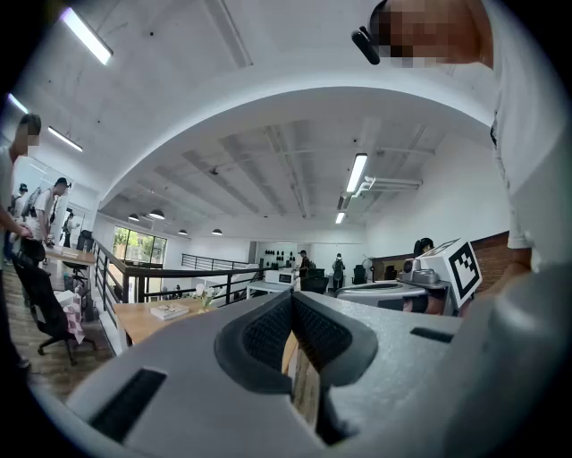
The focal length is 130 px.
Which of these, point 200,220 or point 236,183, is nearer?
point 236,183

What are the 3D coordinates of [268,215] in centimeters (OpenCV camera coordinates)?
(-92.9, -64.3, 664.1)

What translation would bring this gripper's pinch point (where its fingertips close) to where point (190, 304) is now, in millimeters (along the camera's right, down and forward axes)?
(-890, 649, 874)

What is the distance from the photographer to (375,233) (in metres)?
4.839

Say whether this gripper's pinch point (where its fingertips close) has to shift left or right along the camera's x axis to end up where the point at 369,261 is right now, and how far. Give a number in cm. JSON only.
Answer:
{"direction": "right", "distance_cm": 354.2}

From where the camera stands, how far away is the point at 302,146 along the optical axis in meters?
2.500

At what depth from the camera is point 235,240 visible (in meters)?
6.472

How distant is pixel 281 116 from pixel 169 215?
327.60 inches

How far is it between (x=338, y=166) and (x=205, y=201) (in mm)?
5545

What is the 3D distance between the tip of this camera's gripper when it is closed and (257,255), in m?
6.485

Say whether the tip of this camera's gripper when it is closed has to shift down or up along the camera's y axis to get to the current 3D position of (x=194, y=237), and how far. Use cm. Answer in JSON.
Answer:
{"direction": "down", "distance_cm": 48.3}

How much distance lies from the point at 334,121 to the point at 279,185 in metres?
2.716

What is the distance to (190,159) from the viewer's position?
294.8cm

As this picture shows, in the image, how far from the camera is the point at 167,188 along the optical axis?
413.4cm

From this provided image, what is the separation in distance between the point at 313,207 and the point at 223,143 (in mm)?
3939

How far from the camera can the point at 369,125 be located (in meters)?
1.637

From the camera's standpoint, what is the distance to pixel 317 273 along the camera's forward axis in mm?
2079

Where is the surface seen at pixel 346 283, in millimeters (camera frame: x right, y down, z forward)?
(2606, 2437, 5444)

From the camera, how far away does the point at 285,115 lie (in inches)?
29.18

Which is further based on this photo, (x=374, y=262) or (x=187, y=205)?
(x=187, y=205)

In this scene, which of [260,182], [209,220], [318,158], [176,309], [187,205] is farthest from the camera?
[209,220]

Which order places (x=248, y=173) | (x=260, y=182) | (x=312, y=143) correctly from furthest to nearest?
(x=260, y=182) > (x=248, y=173) > (x=312, y=143)

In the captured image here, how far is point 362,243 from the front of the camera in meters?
5.770

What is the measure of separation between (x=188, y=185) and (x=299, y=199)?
4253mm

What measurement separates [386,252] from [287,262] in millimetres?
4057

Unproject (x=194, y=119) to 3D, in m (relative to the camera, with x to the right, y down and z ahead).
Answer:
(-0.743, -0.871, 0.777)

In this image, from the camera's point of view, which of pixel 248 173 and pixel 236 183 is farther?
pixel 236 183
